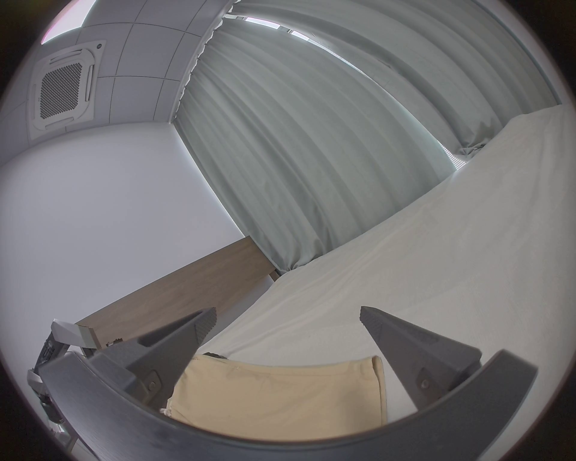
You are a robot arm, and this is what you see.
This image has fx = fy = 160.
[INFO] depth reading for pixel (380, 327): 2.6 inches
[INFO] sensor-to-pixel (186, 109) distance: 53.9 inches
[INFO] depth to pixel (296, 258): 48.7 inches
[INFO] distance from camera to pixel (296, 256): 48.5 inches
[INFO] measured distance pixel (351, 348) to pixel (158, 324): 39.4 inches
[INFO] distance pixel (296, 258) to pixel (380, 327): 46.6 inches
[INFO] depth diff pixel (193, 293) - pixel (351, 348): 26.4 inches
